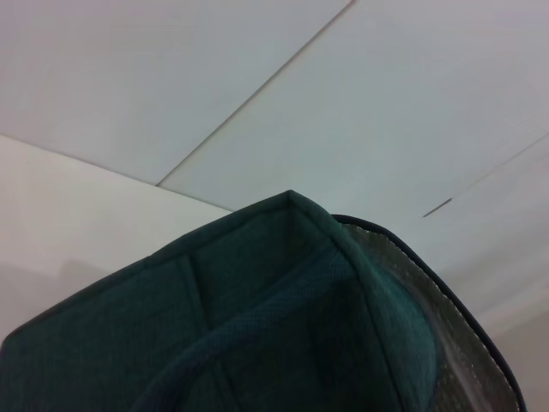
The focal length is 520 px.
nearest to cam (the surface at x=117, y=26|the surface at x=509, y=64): The surface at x=117, y=26.
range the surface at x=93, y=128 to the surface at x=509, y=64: 14.6 inches.
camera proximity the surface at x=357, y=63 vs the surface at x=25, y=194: The surface at x=25, y=194.
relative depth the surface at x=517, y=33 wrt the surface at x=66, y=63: 4.4 inches.
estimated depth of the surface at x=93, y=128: 15.4 inches.
